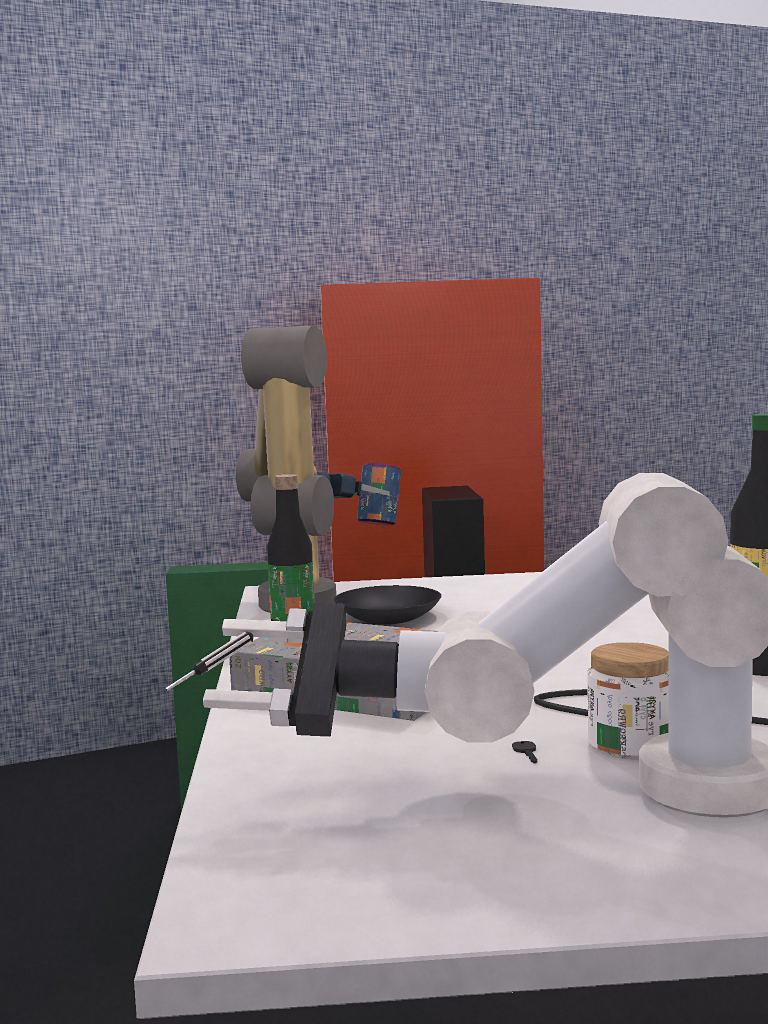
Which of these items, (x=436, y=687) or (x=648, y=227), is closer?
(x=436, y=687)

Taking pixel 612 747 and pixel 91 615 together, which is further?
pixel 91 615

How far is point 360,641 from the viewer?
3.148ft

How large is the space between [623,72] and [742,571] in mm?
3689

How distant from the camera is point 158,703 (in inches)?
146.73

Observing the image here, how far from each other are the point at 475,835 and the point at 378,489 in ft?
3.798

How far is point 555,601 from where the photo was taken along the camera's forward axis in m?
0.909

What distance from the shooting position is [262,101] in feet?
11.836

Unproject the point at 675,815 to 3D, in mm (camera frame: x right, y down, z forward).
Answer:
(242, 252, 906)

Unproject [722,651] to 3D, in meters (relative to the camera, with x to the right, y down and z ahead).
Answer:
(0.274, 0.113, 0.885)

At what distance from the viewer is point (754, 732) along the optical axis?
1.090m

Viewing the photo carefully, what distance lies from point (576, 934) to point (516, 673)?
0.230m

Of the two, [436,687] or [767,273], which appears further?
[767,273]

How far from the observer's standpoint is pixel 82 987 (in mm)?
2281

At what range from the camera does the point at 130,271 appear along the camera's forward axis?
3517 mm

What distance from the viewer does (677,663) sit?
923mm

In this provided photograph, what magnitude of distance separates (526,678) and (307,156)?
3110mm
